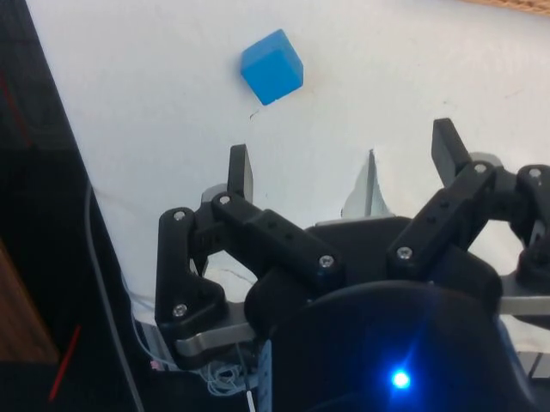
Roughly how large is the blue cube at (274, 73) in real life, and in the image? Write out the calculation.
True size ≈ 6.6 cm
Opposite edges: (256, 43), (287, 94)
Size in the image = √((287 − 256)² + (94 − 43)²) = 60 px
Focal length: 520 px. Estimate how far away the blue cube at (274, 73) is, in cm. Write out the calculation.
Distance from the camera = focal length × true size / size in the image = 520 × 6.6 / 60 = 57.2 cm
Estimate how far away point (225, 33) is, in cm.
57.4
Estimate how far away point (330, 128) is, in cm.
64.3
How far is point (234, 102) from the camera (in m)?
0.628
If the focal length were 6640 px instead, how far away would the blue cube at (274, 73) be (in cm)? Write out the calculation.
Distance from the camera = focal length × true size / size in the image = 6640 × 6.6 / 60 = 730.4 cm
